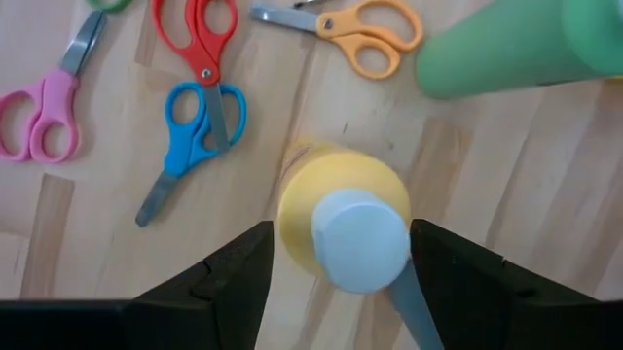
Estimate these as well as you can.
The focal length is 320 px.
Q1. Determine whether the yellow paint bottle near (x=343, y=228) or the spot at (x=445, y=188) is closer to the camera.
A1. the yellow paint bottle near (x=343, y=228)

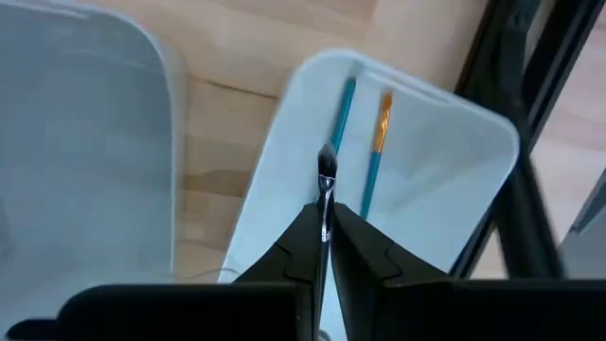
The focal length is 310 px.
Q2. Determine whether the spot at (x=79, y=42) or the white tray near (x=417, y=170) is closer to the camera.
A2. the spot at (x=79, y=42)

